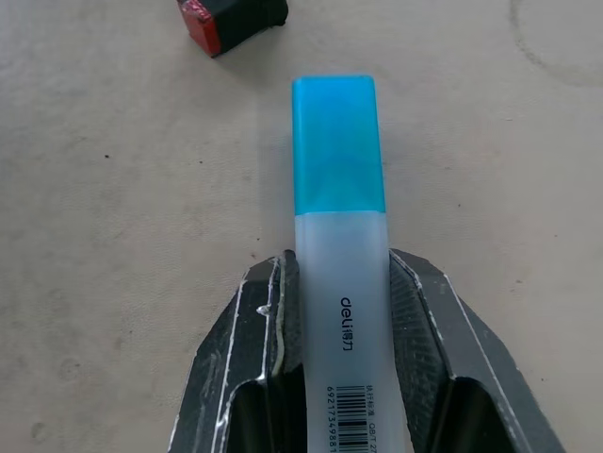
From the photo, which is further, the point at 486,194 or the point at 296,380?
the point at 486,194

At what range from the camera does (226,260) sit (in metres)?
0.109

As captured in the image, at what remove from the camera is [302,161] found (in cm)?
9.7

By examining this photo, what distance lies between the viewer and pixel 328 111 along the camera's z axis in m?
0.099

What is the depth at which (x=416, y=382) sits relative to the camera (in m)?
0.068

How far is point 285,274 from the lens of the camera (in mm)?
84

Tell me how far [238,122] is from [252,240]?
39 mm

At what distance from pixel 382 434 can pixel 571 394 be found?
60 millimetres

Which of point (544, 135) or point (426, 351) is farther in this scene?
point (544, 135)

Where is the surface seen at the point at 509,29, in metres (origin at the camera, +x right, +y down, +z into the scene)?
(0.077, -0.071, 0.133)

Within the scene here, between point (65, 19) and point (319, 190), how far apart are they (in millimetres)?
111

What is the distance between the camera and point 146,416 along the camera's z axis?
98mm

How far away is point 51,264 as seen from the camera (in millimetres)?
106

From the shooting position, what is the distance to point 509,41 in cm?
13.2

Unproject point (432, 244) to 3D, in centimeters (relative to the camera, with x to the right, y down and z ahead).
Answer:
(4.1, 0.6, 11.1)

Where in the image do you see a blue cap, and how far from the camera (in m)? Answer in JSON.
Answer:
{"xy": [339, 156], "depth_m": 0.097}

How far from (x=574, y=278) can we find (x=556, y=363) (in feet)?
0.085

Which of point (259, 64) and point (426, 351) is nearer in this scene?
point (426, 351)
